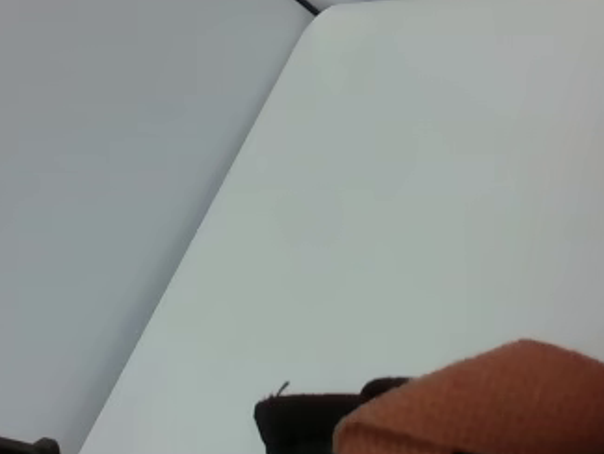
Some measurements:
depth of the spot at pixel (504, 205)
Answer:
Around 55.2cm.
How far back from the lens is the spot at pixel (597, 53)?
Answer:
I'd estimate 55.7cm.
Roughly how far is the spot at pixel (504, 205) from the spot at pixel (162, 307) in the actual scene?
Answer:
About 28.3cm apart.
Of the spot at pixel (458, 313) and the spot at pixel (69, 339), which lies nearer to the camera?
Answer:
The spot at pixel (458, 313) is the nearer one.
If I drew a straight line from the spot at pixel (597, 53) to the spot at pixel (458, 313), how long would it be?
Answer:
That's roughly 14.5cm.
